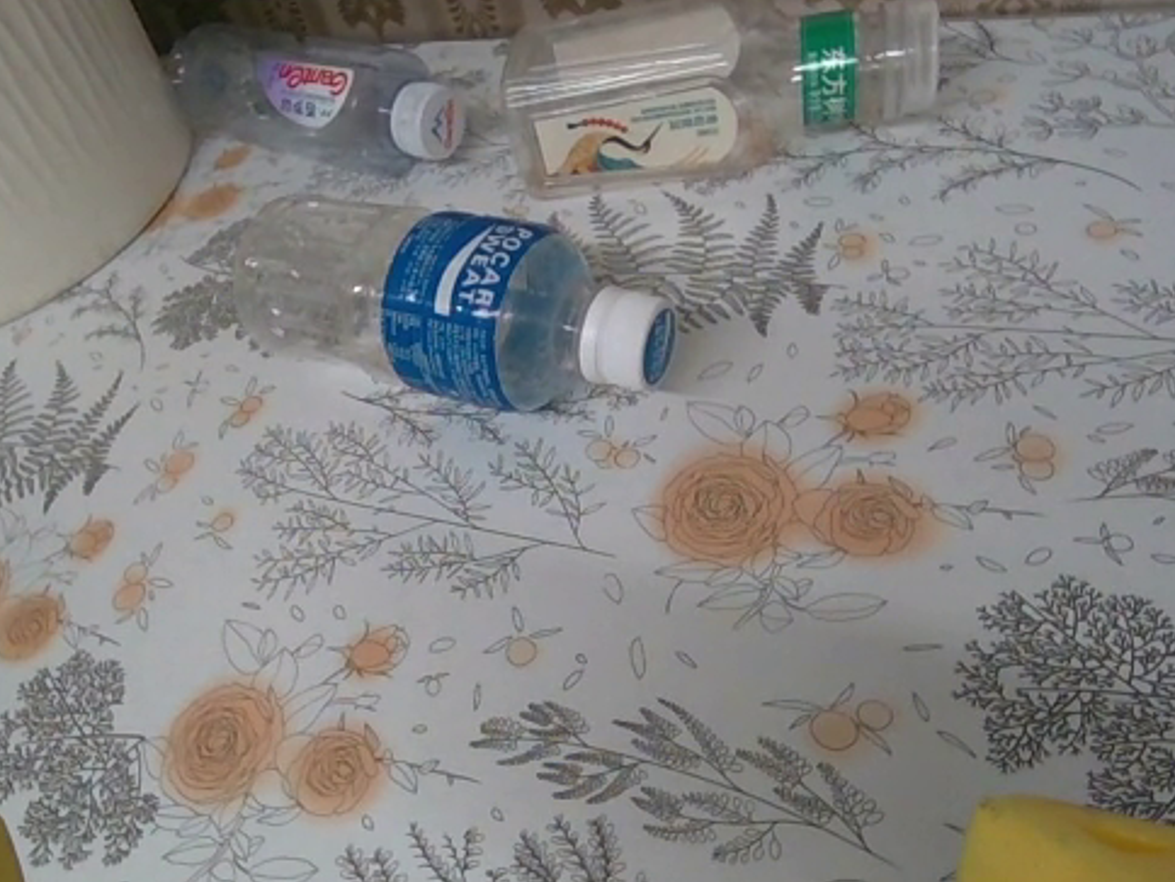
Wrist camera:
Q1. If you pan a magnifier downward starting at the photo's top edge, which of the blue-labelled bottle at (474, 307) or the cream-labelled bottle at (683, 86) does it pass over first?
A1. the cream-labelled bottle

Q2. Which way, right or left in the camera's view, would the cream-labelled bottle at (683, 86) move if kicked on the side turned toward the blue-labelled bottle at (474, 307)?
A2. right

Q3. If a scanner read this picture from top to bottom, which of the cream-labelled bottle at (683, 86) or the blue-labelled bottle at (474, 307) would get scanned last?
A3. the blue-labelled bottle

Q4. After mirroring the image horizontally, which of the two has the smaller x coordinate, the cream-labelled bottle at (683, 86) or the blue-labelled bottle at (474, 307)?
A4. the cream-labelled bottle

